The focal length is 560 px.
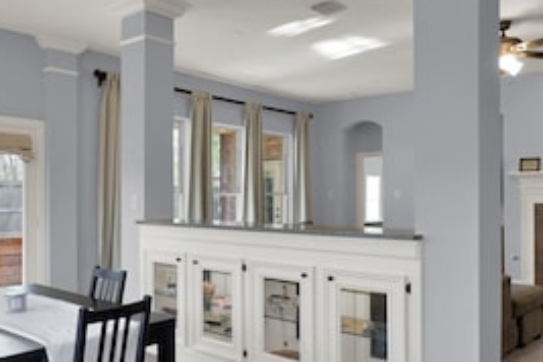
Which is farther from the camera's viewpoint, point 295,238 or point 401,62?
point 401,62

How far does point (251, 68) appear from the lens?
7105 millimetres

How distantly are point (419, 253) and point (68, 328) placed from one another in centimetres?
176

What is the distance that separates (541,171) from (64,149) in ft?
19.0

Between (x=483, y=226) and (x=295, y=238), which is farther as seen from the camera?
(x=295, y=238)

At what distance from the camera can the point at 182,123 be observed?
722cm

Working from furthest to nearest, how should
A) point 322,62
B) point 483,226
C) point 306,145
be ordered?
point 306,145 → point 322,62 → point 483,226

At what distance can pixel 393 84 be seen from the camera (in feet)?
27.2

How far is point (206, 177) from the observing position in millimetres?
7182

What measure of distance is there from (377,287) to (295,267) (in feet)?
1.88

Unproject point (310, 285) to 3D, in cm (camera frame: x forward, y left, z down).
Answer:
(339, -22, 64)

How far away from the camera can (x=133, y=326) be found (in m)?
2.34

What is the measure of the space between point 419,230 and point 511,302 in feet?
6.19

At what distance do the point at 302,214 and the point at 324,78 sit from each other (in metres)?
2.33

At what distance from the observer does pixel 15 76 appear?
5.32 meters

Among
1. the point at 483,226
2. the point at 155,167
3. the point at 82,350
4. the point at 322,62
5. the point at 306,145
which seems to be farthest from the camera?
the point at 306,145

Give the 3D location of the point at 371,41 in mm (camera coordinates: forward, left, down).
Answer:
(6021, -1028, -1468)

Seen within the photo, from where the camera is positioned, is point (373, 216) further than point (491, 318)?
Yes

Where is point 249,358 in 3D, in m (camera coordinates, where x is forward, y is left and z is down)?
(3.72, 0.16, 1.20)

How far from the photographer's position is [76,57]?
575 centimetres

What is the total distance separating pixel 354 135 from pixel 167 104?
18.6 ft

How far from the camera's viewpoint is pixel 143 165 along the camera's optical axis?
4.43 metres

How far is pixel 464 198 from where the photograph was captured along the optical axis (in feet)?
9.18
